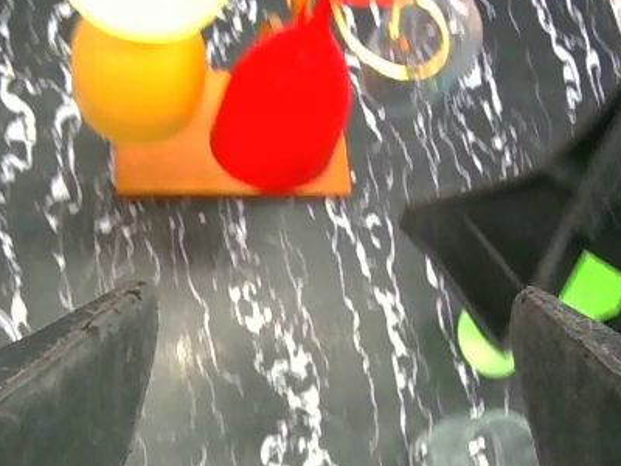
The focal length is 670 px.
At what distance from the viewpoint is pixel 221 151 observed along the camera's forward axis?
0.430 m

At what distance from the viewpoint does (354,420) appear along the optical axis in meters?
0.596

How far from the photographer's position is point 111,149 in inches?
23.63

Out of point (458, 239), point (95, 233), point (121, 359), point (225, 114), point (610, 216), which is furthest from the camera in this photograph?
point (95, 233)

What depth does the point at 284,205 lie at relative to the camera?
634mm

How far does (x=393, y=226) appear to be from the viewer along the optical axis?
662 mm

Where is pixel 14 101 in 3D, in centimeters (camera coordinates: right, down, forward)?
(-25.5, -11.3, 58.8)

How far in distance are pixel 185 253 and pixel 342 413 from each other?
0.197m

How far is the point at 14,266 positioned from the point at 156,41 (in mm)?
333

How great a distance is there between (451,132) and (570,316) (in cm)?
61.7

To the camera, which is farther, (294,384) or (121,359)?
(294,384)

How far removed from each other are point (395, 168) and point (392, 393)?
0.223 metres

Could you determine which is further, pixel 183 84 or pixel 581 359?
pixel 183 84

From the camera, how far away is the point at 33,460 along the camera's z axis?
0.094 metres

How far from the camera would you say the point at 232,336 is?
0.585 metres

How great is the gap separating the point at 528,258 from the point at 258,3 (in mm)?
538

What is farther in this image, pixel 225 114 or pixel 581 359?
pixel 225 114

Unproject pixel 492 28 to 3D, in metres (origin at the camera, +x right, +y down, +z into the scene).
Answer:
(0.215, -0.240, 0.776)

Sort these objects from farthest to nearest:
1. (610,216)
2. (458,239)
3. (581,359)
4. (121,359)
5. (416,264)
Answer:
1. (416,264)
2. (458,239)
3. (610,216)
4. (121,359)
5. (581,359)

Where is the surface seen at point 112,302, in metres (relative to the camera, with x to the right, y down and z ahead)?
(-0.038, 0.013, 0.131)

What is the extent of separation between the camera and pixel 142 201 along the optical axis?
596 millimetres

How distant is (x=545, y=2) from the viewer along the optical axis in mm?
815

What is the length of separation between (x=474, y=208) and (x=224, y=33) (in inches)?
19.08
